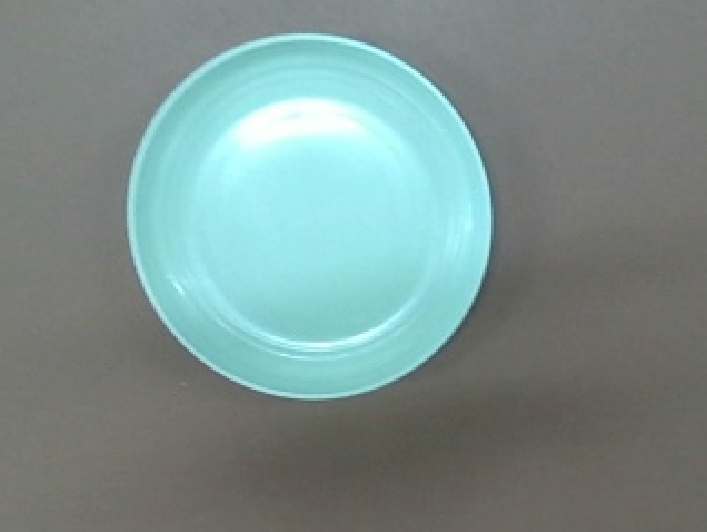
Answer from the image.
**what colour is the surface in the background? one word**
Grey

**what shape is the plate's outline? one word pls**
Round

**What's the range from the camera to the spot at pixel column 145, row 497? Round it. Answer in a sentence.**
Seen from the camera, the spot at pixel column 145, row 497 lies at a depth of 52 cm.

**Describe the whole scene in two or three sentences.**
A single round mint-green plate sits on a plain grey-brown surface, seen from above. The plate is empty, with a bright reflection near the top of its inner area. Nothing else is on the surface apart from soft shadows.

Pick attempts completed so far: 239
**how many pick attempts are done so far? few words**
239 pick attempts

**Is the green plate near column 310, row 217 less than 28 cm out from the lens?**
No

